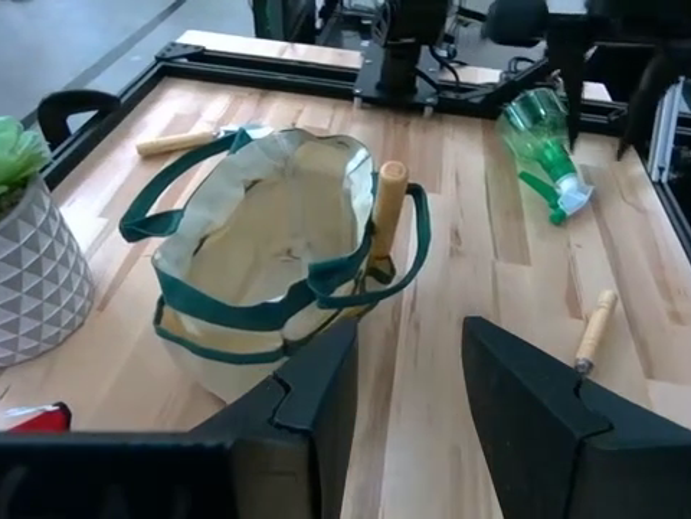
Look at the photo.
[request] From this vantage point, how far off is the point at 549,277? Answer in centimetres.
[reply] About 48.2 centimetres
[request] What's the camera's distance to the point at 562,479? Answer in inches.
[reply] About 2.4 inches
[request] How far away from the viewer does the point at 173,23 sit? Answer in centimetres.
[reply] About 321.3 centimetres
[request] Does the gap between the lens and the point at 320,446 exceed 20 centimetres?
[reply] Nope
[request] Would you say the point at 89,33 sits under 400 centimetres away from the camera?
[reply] Yep
